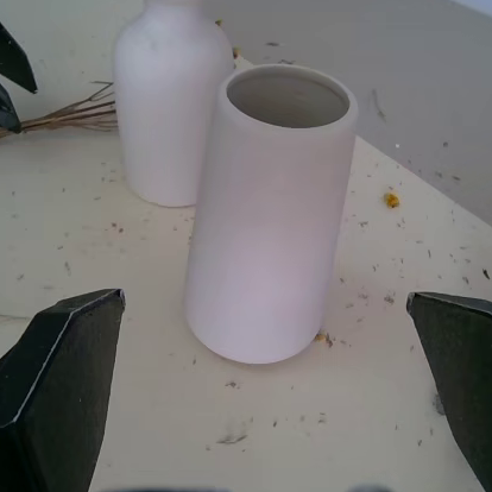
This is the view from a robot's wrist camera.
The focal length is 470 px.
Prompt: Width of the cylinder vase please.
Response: 6.6 centimetres.

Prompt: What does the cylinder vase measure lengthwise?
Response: 15.3 centimetres.

